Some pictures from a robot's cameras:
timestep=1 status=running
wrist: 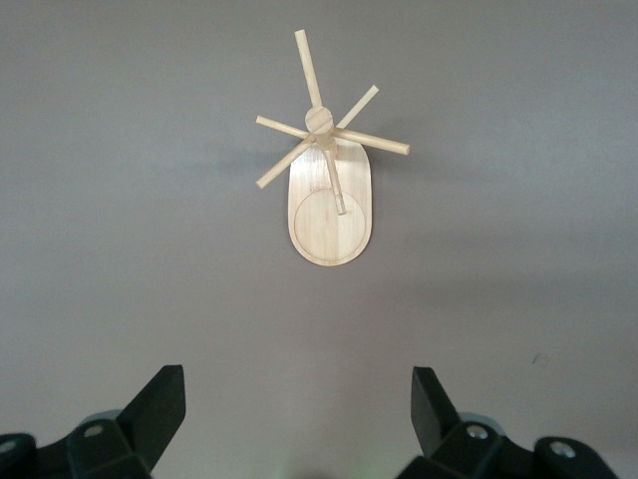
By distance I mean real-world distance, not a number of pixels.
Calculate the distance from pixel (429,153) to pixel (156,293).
0.528 m.
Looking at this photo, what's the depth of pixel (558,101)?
0.604 m.
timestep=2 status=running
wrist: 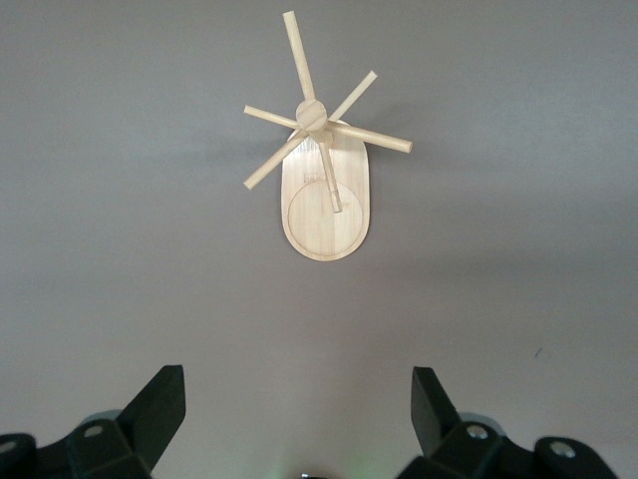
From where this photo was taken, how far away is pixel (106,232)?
0.640 m.
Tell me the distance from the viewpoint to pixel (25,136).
0.615 m.
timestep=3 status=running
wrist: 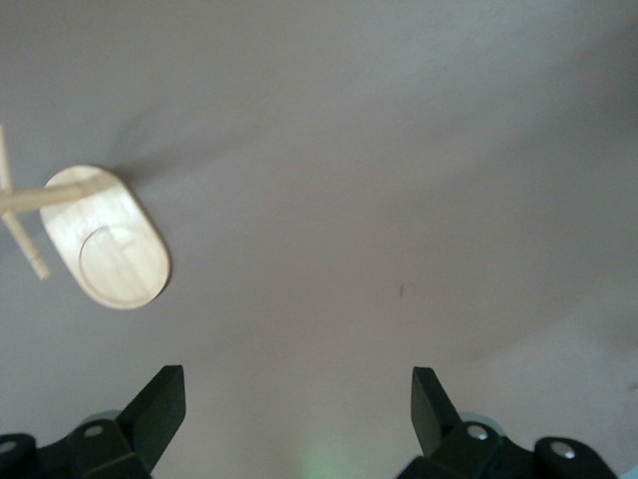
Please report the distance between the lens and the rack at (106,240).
0.557 m.
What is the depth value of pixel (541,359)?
0.645 m.
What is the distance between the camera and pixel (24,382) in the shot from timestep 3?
0.611 m.
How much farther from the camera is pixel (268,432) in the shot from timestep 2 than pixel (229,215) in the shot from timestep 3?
0.133 m.
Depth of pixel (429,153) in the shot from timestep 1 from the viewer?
0.626 m.
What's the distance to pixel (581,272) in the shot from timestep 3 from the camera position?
0.613 m.
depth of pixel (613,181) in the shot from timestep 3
0.582 m.
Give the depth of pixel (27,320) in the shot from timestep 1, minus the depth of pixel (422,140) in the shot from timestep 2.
0.115 m.
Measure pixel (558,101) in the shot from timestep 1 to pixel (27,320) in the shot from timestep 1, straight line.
0.991 m.
